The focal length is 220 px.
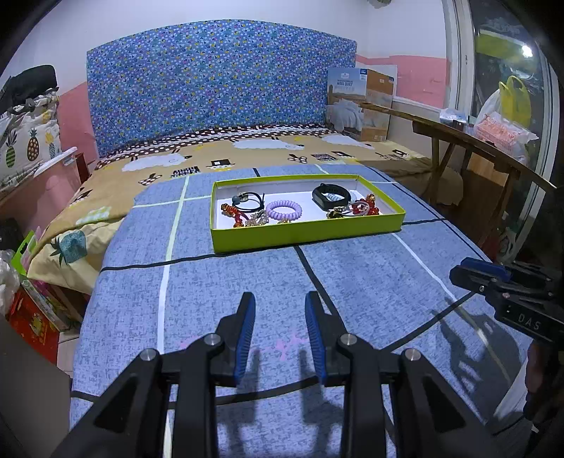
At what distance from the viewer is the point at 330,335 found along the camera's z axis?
0.083 meters

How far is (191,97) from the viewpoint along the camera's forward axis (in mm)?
1057

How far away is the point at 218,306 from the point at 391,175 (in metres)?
0.784

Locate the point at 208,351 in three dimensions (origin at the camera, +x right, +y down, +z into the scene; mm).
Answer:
(-26, 40, 69)

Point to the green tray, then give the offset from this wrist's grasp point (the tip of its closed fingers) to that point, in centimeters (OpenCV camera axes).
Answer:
[306,236], offset (3.4, -4.2, 13.4)

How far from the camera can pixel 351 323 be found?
0.177m

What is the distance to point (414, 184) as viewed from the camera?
755 mm

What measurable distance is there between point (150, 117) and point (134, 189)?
854mm

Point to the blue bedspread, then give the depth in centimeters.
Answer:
(352,282), 21.8 centimeters

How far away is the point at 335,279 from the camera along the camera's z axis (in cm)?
22.1

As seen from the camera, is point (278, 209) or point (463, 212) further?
point (463, 212)

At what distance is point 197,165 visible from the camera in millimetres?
724

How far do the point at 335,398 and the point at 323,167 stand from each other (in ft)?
1.609

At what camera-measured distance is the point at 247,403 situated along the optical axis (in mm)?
120

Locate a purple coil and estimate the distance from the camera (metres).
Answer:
[283,210], 0.331 metres

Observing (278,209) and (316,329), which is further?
(278,209)

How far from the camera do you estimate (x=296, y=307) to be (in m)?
0.193

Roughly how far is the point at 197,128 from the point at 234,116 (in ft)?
0.849

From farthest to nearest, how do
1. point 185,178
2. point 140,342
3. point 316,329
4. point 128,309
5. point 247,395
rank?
point 185,178
point 128,309
point 140,342
point 247,395
point 316,329

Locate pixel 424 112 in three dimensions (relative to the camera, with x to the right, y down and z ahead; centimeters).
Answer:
(95.6, -84.9, 99.3)
